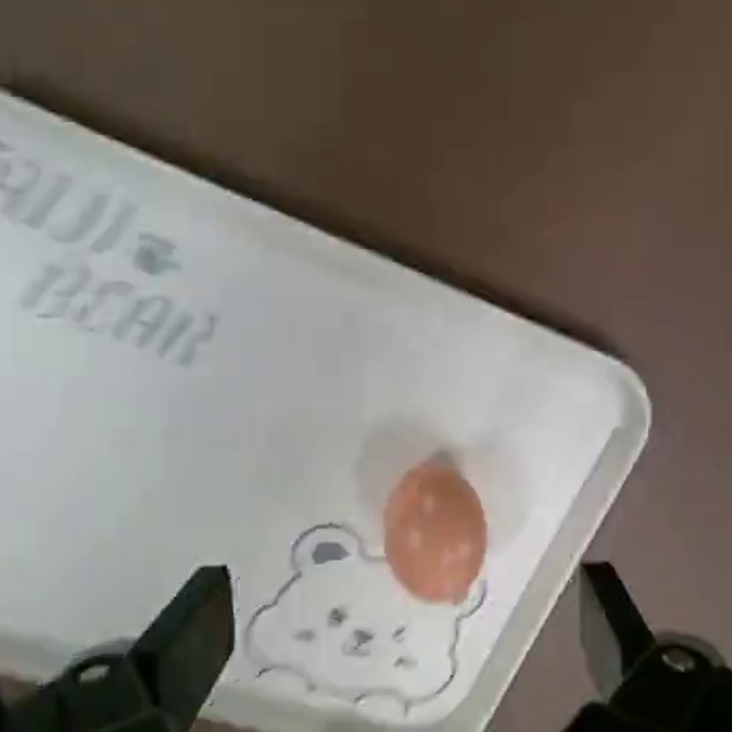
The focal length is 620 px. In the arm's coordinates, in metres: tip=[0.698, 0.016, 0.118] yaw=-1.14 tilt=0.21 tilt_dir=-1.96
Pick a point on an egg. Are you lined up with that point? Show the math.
Egg: at (434, 518)
Spot straight below the gripper: (388, 417)
Offset right in the image ≈ 0.015 m
Offset up in the image ≈ -0.032 m
Image right, in the arm's axes = (cos(yaw), sin(yaw)) = (cos(-1.14), sin(-1.14)) = (0.418, -0.909)
Image up, in the arm's axes = (-sin(yaw), cos(yaw)) = (0.909, 0.418)
Move = offset right × image right + offset up × image up = 0.015 × (0.418, -0.909) + (-0.032) × (0.909, 0.418) = (-0.023, -0.027) m
Goal = tip + move = (0.698, 0.016) + (-0.023, -0.027) = (0.675, -0.011) m
Distance to move = √((-0.023)² + (-0.027)²) = 0.035 m
Lined up (within 0.02 m)? 0.035 ≥ 0.02, so no
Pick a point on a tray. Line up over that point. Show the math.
Tray: at (183, 378)
Spot straight below the gripper: (388, 417)
Offset right in the image ≈ -0.080 m
Offset up in the image ≈ 0.022 m
Image right, in the arm's axes = (cos(yaw), sin(yaw)) = (cos(-1.14), sin(-1.14)) = (0.418, -0.909)
Image up, in the arm's axes = (-sin(yaw), cos(yaw)) = (0.909, 0.418)
Move = offset right × image right + offset up × image up = -0.080 × (0.418, -0.909) + 0.022 × (0.909, 0.418) = (-0.013, 0.082) m
Goal = tip + move = (0.698, 0.016) + (-0.013, 0.082) = (0.685, 0.098) m
Distance to move = √((-0.013)² + 0.082²) = 0.083 m
Already lined up (within 0.02 m)? 0.083 ≥ 0.02, so no
